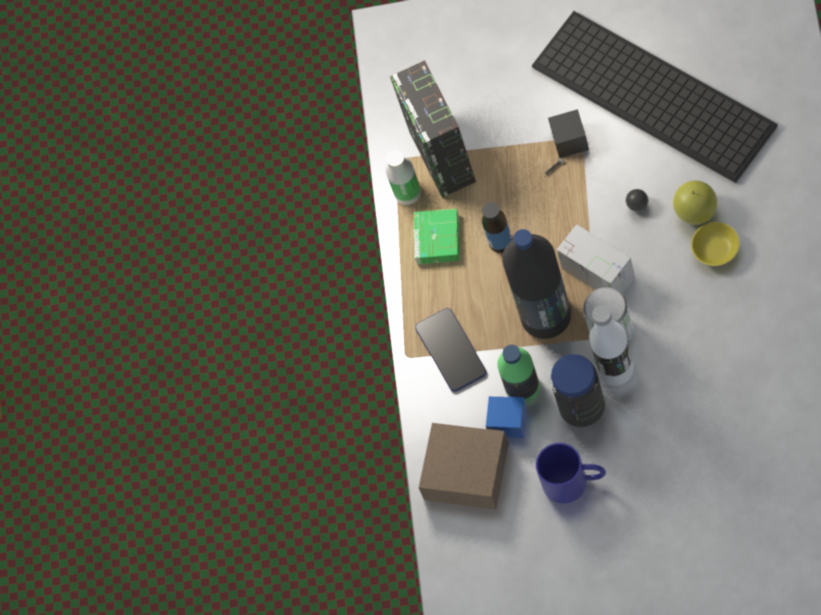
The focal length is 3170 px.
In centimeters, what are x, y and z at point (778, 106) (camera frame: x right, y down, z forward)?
(63.9, -35.1, 550.4)

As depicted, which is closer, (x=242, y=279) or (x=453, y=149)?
(x=453, y=149)

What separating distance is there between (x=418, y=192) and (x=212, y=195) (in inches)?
40.47

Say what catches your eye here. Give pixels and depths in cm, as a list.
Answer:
- phone (450, 350): 540.3 cm
- jar (577, 390): 519.0 cm

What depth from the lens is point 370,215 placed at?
639.2cm

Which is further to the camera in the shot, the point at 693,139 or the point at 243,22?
the point at 243,22

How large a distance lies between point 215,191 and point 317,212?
22.4 centimetres

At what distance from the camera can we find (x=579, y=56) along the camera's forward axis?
559.1 cm

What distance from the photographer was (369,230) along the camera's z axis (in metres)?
6.38

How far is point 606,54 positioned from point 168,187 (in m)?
1.25

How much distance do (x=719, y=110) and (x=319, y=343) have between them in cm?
114.6

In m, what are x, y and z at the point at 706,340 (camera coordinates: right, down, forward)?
(0.500, 0.056, 5.344)

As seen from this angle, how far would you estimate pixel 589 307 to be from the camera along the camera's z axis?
5282 mm

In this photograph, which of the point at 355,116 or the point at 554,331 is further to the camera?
the point at 355,116

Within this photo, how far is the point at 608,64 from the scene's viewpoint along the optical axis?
5.57 metres

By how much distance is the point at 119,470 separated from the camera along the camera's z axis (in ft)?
20.50

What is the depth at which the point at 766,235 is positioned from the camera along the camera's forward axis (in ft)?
17.74

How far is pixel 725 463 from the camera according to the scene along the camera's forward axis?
5.25 m
